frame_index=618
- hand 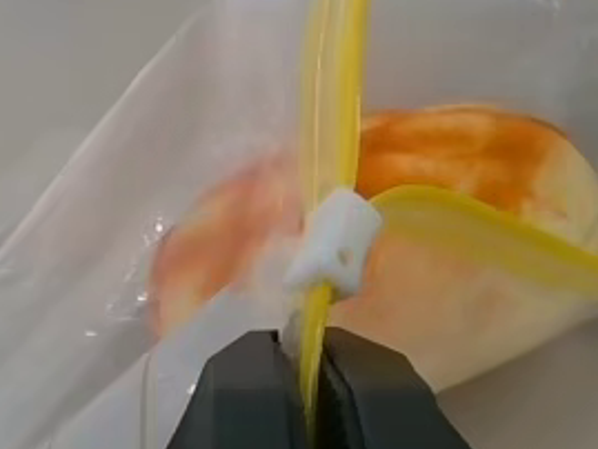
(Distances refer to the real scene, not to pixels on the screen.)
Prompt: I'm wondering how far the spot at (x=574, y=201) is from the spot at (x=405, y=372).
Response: ~0.101 metres

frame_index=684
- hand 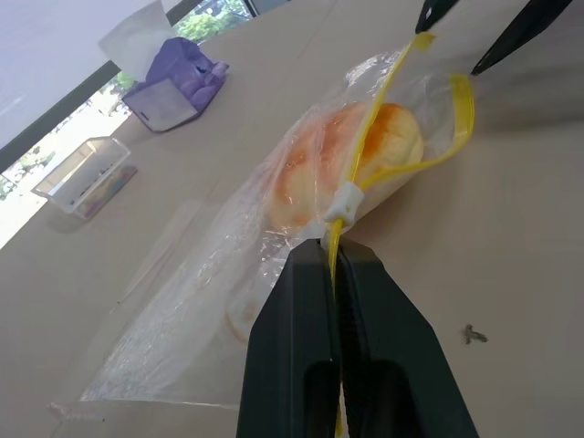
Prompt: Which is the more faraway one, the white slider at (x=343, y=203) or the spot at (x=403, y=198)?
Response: The spot at (x=403, y=198)

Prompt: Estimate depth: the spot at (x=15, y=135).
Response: ~0.615 metres

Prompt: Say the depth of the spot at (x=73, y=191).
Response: ~0.404 metres

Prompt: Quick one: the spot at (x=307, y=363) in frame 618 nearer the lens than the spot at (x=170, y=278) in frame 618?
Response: Yes

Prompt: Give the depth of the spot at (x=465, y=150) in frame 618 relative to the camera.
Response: ~0.176 metres

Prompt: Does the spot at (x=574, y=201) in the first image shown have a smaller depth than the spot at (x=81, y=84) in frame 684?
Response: Yes

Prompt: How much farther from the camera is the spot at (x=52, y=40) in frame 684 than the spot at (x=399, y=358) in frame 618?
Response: 0.570 metres

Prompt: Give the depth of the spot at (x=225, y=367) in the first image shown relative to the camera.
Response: ~0.082 metres

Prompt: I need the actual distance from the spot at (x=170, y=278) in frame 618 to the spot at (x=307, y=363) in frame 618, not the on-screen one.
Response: ~0.096 metres

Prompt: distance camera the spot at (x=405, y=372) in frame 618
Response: ~0.082 metres

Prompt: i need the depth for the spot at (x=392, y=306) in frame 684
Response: ~0.068 metres

